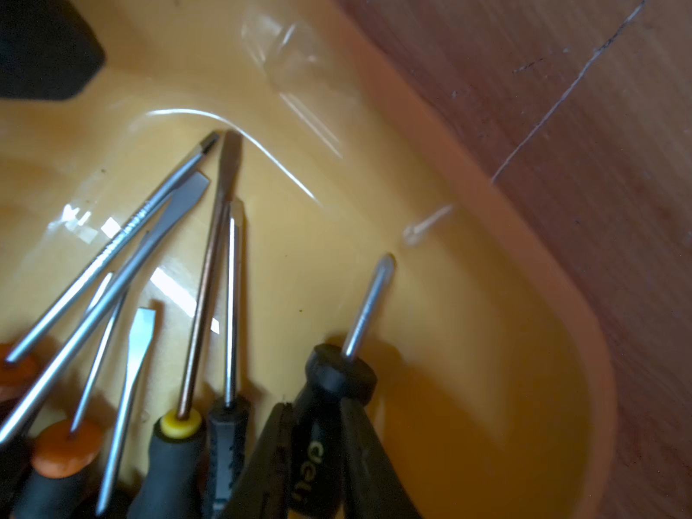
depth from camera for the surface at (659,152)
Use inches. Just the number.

6.4

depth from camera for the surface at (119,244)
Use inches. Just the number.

3.7

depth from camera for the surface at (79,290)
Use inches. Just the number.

3.6

